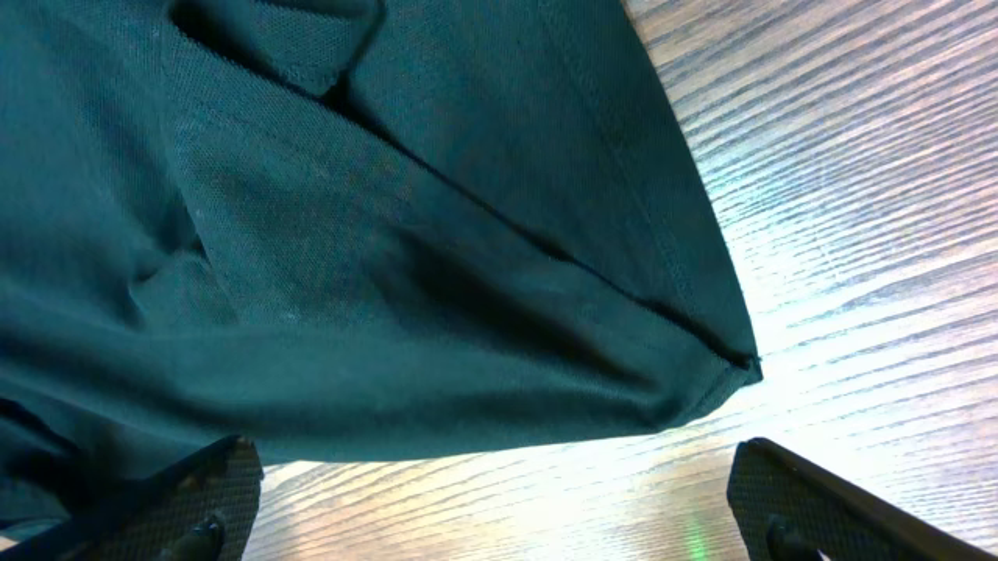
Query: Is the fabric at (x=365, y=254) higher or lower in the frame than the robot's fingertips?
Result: Higher
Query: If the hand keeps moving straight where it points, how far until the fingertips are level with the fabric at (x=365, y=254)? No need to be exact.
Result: 9 cm
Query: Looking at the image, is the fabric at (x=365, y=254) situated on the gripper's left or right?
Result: Left
